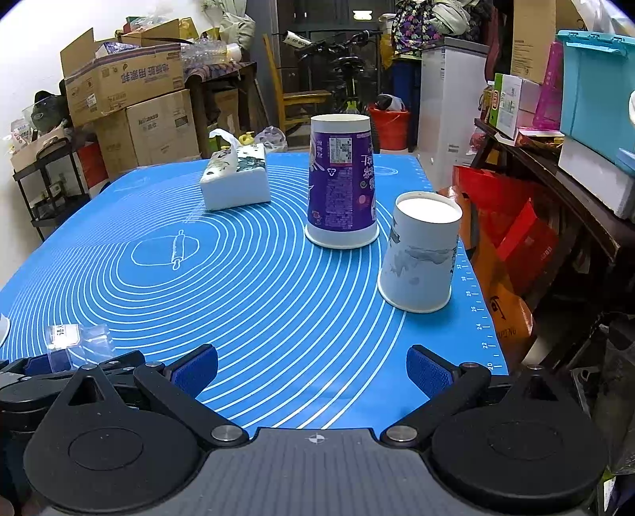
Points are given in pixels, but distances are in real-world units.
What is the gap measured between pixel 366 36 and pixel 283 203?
136.8 centimetres

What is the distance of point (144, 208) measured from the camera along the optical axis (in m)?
0.412

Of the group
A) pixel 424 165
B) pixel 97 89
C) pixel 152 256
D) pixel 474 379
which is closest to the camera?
pixel 474 379

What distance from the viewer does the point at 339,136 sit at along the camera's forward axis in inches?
9.19

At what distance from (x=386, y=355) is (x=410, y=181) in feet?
1.052

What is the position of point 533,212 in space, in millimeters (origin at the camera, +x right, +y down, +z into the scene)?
(528, -162, 569)

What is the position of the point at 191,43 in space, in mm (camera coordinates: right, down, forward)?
(-578, -1078, 945)

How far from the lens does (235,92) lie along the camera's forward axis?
1.480 meters

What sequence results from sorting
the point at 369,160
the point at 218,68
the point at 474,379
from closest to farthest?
1. the point at 474,379
2. the point at 369,160
3. the point at 218,68

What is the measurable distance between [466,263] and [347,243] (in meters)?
0.122

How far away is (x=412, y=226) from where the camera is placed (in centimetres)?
19.2

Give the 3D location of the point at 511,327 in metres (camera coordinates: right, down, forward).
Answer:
(0.414, 0.103, 0.529)

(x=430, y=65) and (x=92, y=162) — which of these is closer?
(x=92, y=162)

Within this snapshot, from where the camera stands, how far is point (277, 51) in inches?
71.43

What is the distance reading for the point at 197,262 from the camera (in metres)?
0.290

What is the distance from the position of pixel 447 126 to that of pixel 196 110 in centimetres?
118.3

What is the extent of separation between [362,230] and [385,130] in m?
1.938

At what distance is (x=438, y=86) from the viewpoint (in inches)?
44.50

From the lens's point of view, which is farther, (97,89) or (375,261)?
(97,89)

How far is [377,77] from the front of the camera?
2126 mm

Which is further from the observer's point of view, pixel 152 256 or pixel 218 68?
pixel 218 68

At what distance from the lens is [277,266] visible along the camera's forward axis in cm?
28.0

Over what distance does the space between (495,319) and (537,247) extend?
24.3 cm
